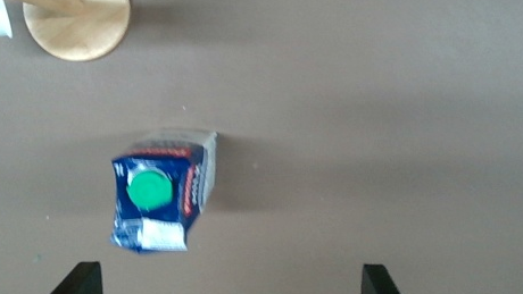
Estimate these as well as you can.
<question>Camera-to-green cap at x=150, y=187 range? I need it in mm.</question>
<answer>359</answer>
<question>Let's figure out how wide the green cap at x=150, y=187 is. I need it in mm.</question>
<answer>36</answer>
